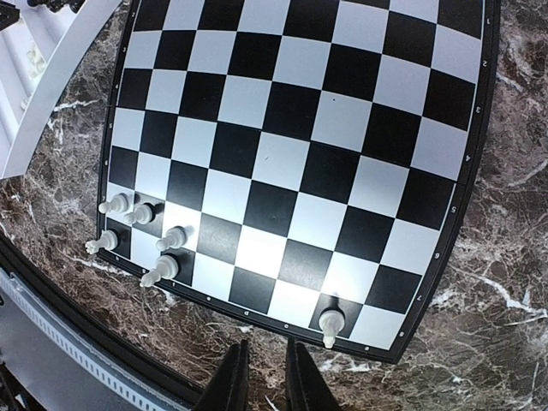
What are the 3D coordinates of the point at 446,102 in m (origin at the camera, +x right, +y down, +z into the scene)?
(0.109, -0.063, 0.147)

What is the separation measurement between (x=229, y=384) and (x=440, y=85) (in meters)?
0.184

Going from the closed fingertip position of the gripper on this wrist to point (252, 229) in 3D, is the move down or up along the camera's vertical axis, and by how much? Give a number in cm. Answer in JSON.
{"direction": "up", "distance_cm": 3.6}

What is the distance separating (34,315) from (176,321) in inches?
12.09

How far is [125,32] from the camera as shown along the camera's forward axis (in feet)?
0.638

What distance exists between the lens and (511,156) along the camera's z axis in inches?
5.99

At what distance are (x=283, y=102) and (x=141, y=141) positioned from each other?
112 millimetres

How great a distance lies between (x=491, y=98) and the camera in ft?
0.452

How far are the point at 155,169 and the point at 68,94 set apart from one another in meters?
0.156

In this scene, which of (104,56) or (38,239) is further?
(38,239)

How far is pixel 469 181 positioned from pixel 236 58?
16.8 cm

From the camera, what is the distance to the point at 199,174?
199 mm

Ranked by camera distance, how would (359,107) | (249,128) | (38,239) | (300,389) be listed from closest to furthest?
(300,389), (359,107), (249,128), (38,239)

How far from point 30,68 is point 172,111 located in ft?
0.808

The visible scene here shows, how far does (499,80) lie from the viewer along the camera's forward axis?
14.4 cm

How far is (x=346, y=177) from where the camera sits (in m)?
0.173

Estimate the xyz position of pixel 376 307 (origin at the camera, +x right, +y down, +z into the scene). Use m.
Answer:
(0.076, 0.070, 0.184)

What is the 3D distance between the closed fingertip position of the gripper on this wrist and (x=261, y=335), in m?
0.149

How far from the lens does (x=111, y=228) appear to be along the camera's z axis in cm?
23.3

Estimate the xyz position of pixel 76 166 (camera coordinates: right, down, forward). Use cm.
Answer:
(-19.3, -4.0, 25.5)

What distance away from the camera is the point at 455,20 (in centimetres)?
13.2

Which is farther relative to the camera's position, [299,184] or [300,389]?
[299,184]

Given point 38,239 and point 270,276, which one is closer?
point 270,276

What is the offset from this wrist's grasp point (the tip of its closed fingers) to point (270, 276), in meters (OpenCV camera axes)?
(0.002, -0.003, 0.106)

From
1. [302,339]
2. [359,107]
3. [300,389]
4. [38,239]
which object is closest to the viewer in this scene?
[300,389]

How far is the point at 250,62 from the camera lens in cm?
17.4

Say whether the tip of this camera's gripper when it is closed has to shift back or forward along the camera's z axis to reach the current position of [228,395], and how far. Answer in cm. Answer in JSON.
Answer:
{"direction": "back", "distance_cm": 3.1}
